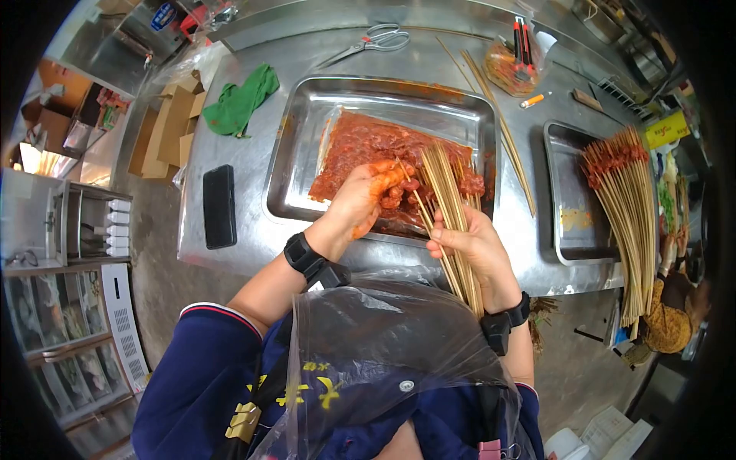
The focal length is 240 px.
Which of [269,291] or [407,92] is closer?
[269,291]

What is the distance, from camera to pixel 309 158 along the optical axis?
1.391 ft

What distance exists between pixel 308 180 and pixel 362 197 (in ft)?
0.64

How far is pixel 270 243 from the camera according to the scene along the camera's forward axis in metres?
0.43

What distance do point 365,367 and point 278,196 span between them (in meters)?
0.32

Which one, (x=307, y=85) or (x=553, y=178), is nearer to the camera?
(x=553, y=178)

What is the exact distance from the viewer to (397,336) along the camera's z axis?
0.628 feet

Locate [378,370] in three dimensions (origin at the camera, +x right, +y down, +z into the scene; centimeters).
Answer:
(1.5, 11.3, 16.2)

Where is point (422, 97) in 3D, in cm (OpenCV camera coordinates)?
(11.6, -24.2, 38.0)

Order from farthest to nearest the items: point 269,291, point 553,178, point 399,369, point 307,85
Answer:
point 307,85 → point 553,178 → point 269,291 → point 399,369

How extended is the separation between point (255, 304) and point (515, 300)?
0.33m

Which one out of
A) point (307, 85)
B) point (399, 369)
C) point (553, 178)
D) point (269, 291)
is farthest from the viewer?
point (307, 85)

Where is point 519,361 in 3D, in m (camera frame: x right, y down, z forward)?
(0.222, 0.187, 0.234)

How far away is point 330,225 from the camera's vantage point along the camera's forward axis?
270 millimetres

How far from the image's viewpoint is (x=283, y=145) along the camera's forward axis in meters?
0.39

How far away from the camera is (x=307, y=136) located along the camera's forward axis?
16.55 inches

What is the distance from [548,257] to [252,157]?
0.63 m

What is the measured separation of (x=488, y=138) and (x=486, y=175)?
2.98 inches

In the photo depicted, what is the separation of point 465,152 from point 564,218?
265mm

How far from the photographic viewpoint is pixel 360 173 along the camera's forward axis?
0.29 metres

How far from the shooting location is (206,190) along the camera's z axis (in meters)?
0.44

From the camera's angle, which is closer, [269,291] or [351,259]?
[269,291]

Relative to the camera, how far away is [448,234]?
0.869 ft
